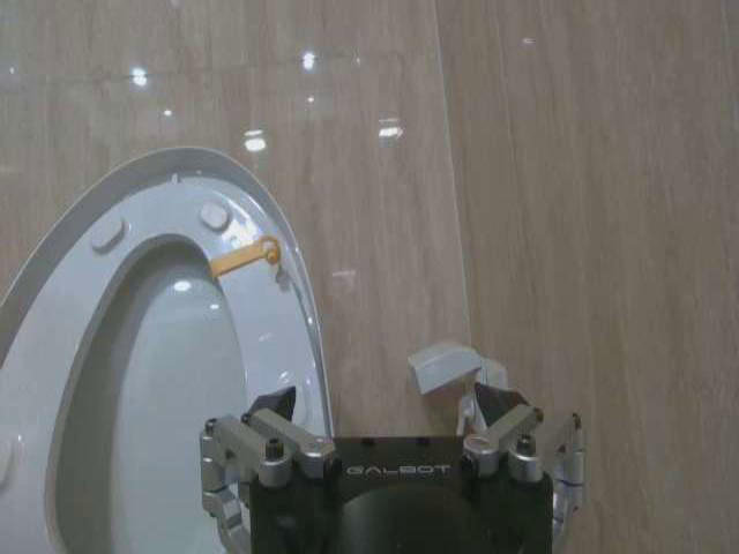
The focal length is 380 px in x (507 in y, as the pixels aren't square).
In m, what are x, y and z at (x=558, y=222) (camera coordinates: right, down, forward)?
(0.237, -0.056, 0.477)

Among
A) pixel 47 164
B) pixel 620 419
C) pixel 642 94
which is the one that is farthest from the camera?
pixel 47 164

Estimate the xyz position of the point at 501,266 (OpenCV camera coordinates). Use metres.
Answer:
(0.223, -0.019, 0.650)

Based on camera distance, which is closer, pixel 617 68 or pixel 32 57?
pixel 617 68

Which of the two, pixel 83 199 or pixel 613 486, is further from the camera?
pixel 83 199

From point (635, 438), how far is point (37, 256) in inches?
27.44

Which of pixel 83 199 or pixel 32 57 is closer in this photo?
pixel 83 199

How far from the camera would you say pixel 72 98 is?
722 mm

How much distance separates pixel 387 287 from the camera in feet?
2.44

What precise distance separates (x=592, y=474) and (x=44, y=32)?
3.575 feet

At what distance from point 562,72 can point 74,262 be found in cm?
60.9

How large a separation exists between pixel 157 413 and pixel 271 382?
7.02 inches

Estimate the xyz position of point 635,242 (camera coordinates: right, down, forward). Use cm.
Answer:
(25.1, -2.7, 35.5)

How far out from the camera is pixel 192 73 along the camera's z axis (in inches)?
29.69

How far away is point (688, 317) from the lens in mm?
306

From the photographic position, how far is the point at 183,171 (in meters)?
0.53

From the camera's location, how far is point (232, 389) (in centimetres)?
46.1

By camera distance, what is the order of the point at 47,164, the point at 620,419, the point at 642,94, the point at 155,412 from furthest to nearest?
the point at 47,164 → the point at 155,412 → the point at 620,419 → the point at 642,94

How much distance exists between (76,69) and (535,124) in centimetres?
84.3

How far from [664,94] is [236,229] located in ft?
1.47

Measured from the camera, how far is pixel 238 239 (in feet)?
1.51

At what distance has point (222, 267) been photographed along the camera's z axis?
1.465 feet

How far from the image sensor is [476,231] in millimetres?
749
